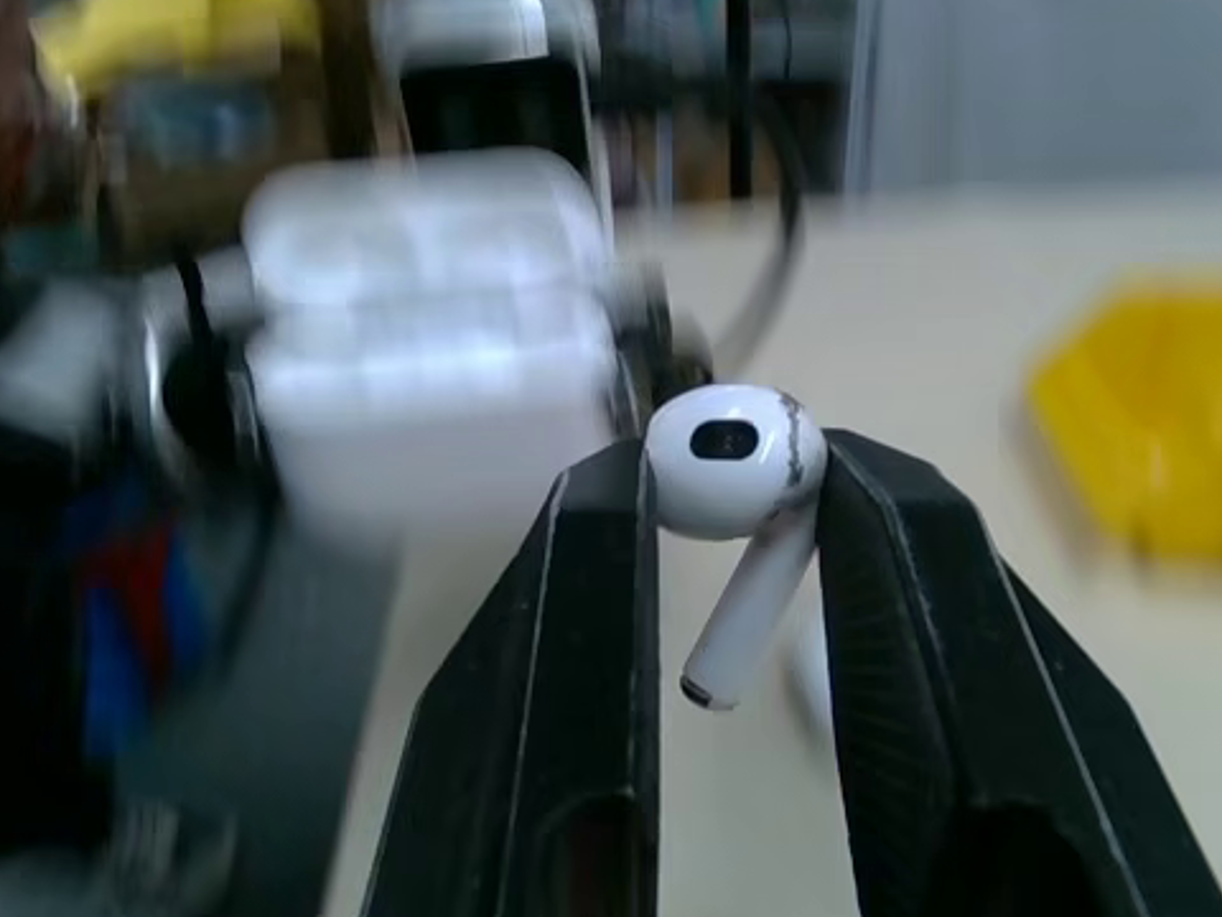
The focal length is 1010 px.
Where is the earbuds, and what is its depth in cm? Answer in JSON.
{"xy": [729, 475], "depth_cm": 9.4}
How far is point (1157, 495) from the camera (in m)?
0.36
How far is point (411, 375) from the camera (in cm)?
13.2
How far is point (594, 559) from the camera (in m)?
0.07
